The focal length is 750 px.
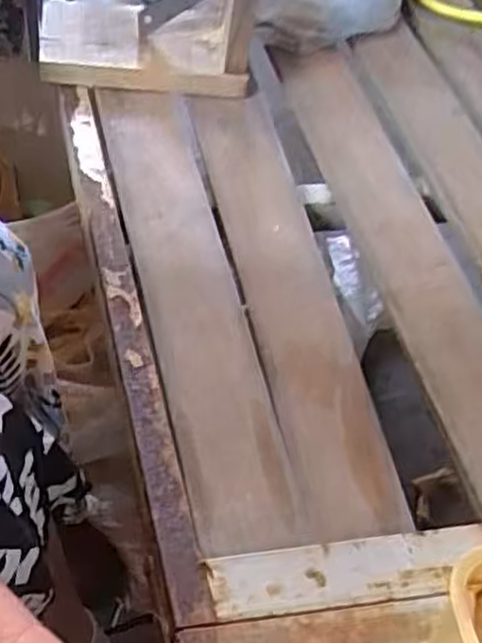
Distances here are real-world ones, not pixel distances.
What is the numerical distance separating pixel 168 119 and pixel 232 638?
39.0cm

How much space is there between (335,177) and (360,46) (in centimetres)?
17.2

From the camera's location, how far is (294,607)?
1.175 feet

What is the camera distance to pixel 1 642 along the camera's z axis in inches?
7.88

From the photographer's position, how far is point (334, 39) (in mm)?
680

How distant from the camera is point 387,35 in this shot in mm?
714

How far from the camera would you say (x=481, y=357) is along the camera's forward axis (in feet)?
1.61

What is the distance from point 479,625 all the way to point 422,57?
53.4cm

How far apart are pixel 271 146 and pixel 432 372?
0.21 meters

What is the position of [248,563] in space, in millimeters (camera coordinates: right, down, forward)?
(4, 121, 369)

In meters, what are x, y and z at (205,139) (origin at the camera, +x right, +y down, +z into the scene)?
(-0.029, -0.129, 0.572)

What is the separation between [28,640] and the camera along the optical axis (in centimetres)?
20.4

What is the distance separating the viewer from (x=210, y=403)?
43.5 cm

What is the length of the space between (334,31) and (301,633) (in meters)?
0.50

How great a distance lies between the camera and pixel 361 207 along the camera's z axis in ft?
1.85

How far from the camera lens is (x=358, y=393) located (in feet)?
1.51

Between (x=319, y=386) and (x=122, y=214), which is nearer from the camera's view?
(x=319, y=386)

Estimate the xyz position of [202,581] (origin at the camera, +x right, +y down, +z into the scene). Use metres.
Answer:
(-0.018, 0.127, 0.357)

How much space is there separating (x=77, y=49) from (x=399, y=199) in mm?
264
